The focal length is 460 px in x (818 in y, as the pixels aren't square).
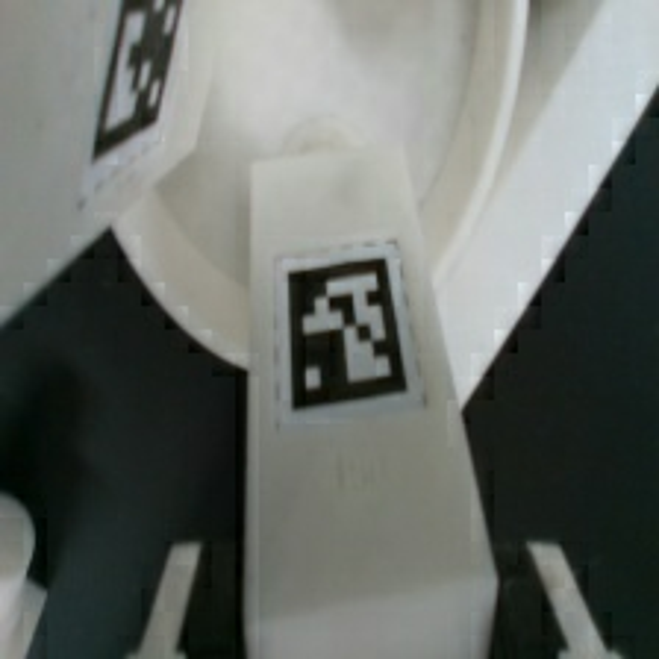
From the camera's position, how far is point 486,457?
17.6 cm

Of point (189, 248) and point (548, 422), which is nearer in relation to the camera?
point (189, 248)

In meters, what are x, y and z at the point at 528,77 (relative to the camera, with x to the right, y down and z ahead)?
(0.051, -0.037, 0.124)

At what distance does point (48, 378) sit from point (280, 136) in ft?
0.302

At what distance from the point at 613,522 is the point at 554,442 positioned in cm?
3.9

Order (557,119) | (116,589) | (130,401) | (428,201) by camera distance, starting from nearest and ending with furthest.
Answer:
(557,119), (428,201), (130,401), (116,589)

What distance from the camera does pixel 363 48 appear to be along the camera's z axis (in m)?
0.131

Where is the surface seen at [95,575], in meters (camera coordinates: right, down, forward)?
(-0.093, 0.055, 0.181)

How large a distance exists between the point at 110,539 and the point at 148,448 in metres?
0.030

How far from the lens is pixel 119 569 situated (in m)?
0.181

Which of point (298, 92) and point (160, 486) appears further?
point (160, 486)

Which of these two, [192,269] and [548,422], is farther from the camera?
[548,422]

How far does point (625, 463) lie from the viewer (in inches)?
7.17

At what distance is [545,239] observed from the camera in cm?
12.2

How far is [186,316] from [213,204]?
0.071 feet

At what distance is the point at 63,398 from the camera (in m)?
0.159

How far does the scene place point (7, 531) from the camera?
0.154 metres

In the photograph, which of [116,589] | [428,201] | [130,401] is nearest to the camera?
[428,201]

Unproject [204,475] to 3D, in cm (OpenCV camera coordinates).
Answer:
(-4.8, 3.1, 17.2)

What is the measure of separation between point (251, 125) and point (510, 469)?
0.120 meters

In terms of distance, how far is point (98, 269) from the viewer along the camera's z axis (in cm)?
14.7

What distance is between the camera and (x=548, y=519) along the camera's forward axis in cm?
18.7

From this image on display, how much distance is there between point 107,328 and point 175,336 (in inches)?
0.84
